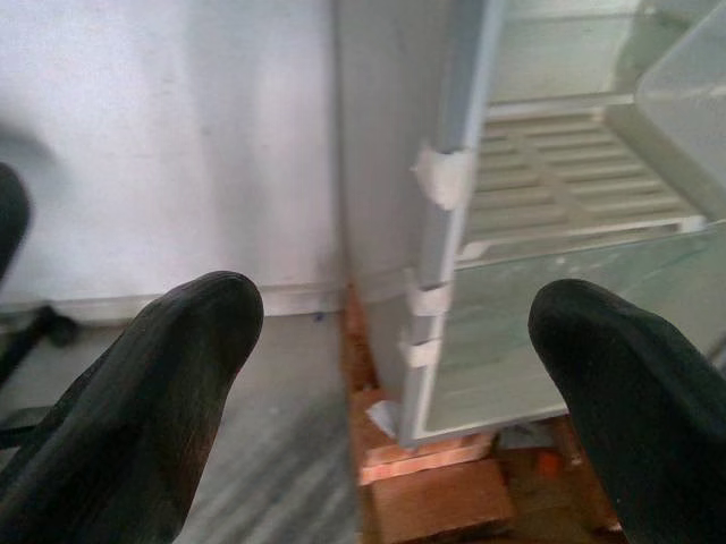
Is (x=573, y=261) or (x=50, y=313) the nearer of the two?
(x=573, y=261)

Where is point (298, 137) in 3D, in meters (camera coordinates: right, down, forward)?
(-0.111, -0.220, 0.758)

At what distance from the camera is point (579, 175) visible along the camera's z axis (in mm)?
589

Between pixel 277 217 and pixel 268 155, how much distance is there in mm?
126

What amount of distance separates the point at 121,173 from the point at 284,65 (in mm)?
330

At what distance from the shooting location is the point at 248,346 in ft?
0.328

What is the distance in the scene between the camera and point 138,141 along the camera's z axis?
728mm

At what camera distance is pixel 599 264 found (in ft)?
1.853

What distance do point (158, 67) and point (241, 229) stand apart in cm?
30.8

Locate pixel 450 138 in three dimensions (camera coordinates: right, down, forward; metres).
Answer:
(0.053, -0.083, 0.289)

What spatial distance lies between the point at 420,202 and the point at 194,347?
11.86 inches

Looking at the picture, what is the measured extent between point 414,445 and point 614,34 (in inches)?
24.57

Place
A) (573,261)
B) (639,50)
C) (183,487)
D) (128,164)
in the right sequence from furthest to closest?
1. (128,164)
2. (639,50)
3. (573,261)
4. (183,487)

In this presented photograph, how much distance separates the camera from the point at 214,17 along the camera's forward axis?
2.036 feet

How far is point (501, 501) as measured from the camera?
72.4 centimetres

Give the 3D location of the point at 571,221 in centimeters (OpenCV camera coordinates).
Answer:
(23.5, -5.7, 52.8)

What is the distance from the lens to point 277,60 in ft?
2.190

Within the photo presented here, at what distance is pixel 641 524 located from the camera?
6.9 centimetres

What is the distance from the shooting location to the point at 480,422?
0.630 meters

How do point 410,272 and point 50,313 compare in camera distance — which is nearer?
point 410,272

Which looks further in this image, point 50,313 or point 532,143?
point 50,313

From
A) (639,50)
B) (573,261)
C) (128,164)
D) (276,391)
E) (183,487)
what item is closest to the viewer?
(183,487)

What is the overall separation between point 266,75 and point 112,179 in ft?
1.047
